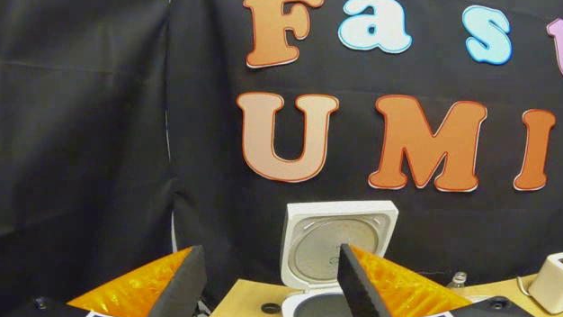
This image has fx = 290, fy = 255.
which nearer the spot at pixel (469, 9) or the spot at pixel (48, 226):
the spot at pixel (48, 226)
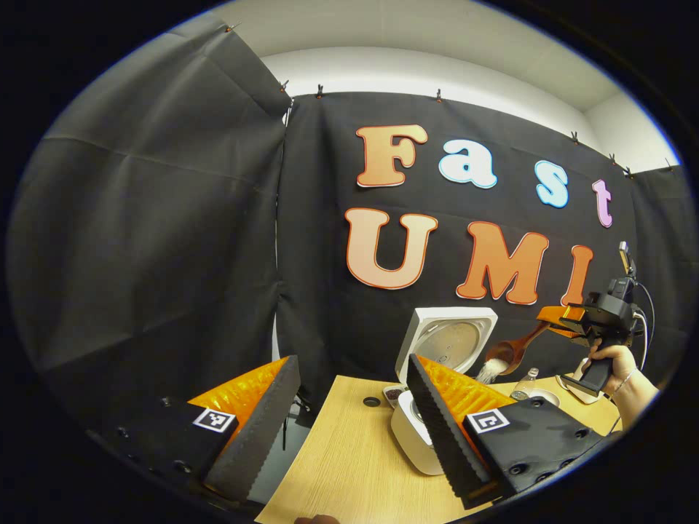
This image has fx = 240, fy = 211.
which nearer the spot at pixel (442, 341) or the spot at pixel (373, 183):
the spot at pixel (442, 341)
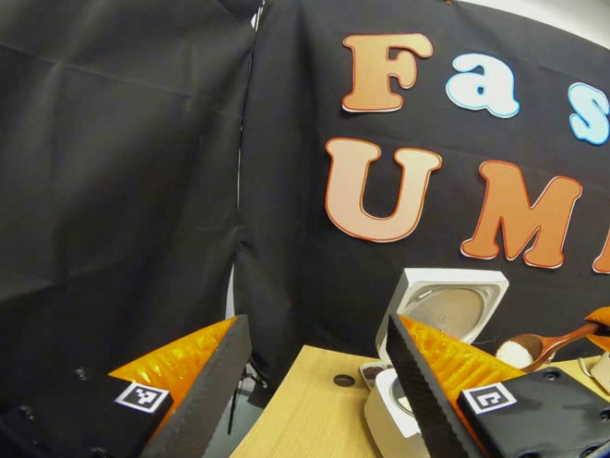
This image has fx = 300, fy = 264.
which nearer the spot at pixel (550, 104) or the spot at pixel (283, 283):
the spot at pixel (550, 104)
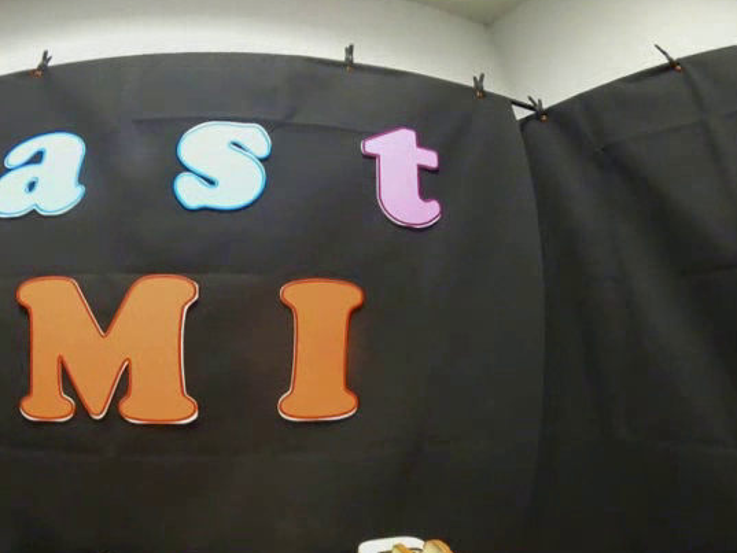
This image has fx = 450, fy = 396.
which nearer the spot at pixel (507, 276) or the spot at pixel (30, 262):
the spot at pixel (30, 262)
